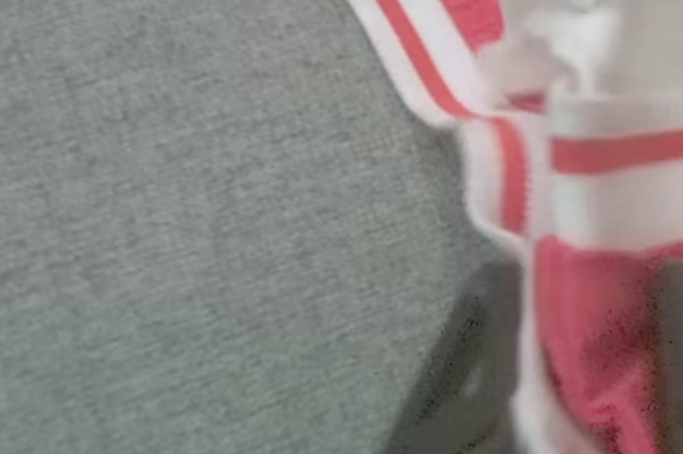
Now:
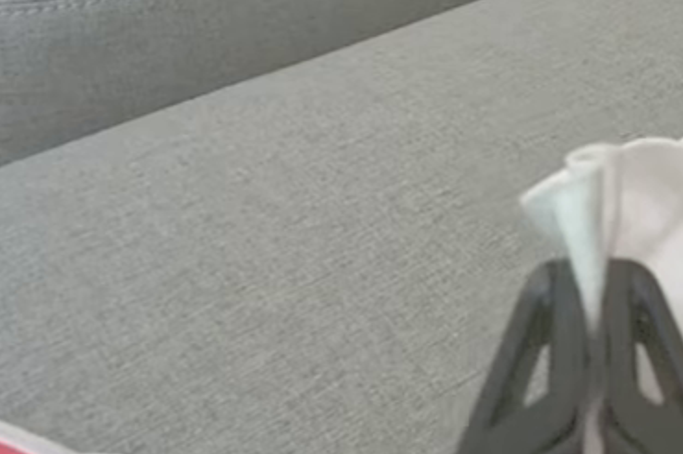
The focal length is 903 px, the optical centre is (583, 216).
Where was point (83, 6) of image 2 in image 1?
out of view
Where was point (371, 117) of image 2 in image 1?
out of view
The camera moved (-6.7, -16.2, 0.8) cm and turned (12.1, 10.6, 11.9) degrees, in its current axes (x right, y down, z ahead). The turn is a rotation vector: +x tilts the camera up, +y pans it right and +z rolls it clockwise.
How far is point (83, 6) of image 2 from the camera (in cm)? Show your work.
Match in image 1: out of view, so can't triangulate
Depth ≈ 41.6 cm
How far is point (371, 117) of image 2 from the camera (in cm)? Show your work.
Match in image 1: out of view, so can't triangulate
Depth ≈ 31.9 cm
